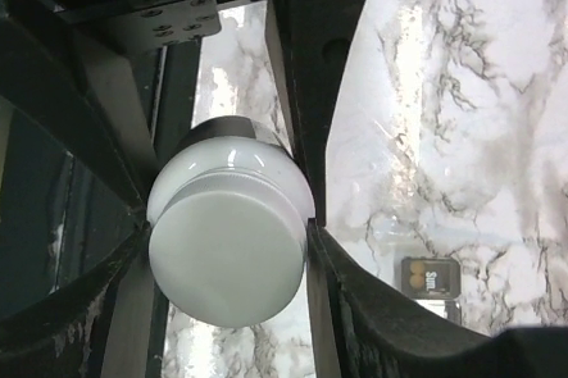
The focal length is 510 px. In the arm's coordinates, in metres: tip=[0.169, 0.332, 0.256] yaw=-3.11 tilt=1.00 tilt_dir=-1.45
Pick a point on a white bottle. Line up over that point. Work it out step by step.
White bottle: pixel (231, 206)
Going straight down, the gripper lands at: (232, 238)
Offset right in the picture ≈ 0.005 m
Offset up in the picture ≈ 0.008 m
Picture right, in the arm's axes = (cos(yaw), sin(yaw)) = (cos(-3.11), sin(-3.11)) = (-1.000, -0.032)
Picture up, in the arm's axes = (-sin(yaw), cos(yaw)) = (0.032, -1.000)
Move = offset right × picture right + offset up × picture up = 0.005 × (-1.000, -0.032) + 0.008 × (0.032, -1.000) = (-0.005, -0.008) m
New position = tip + move = (0.169, 0.332) + (-0.005, -0.008) = (0.164, 0.324) m
Length of the move = √((-0.005)² + (-0.008)²) = 0.009 m
Already lined up (within 0.02 m)? 0.009 < 0.02, so yes
